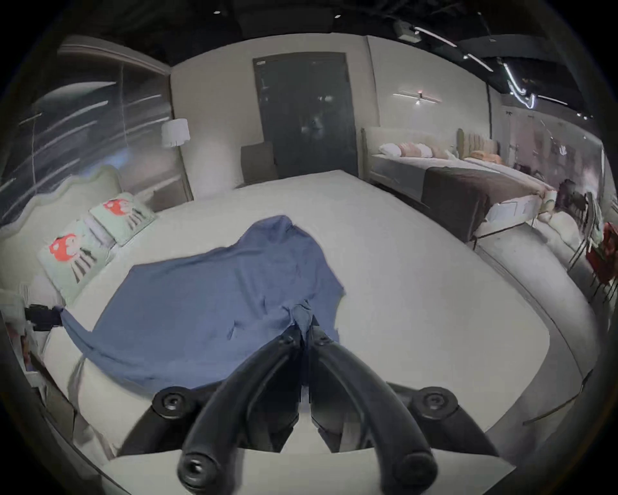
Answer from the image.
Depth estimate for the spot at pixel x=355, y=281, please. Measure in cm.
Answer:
32.7 centimeters
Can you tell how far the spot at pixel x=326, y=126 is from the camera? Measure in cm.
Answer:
244.9 centimeters
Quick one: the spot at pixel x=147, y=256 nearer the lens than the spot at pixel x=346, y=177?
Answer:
yes
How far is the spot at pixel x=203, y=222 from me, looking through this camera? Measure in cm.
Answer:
73.1 centimeters
